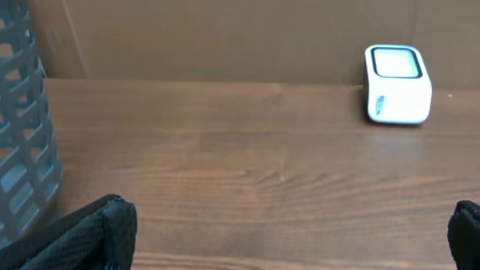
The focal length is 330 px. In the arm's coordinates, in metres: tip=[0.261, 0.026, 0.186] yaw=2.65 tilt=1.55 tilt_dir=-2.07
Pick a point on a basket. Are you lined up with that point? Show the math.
Basket: at (12, 174)
Going straight down, the gripper lands: below the image
Gap right in the image ≈ -0.220 m
Gap up in the image ≈ 0.137 m
Image right, in the arm's axes = (cos(yaw), sin(yaw)) = (cos(2.65), sin(2.65)) = (-0.882, 0.472)
Image up, in the arm's axes = (-sin(yaw), cos(yaw)) = (-0.472, -0.882)
Move = gap right × image right + gap up × image up = -0.220 × (-0.882, 0.472) + 0.137 × (-0.472, -0.882) = (0.129, -0.225) m
Goal = tip + move = (0.261, 0.026) + (0.129, -0.225) = (0.390, -0.199) m
Distance to move = √(0.129² + (-0.225)²) = 0.259 m
Lined up (within 0.02 m)? 0.259 ≥ 0.02, so no
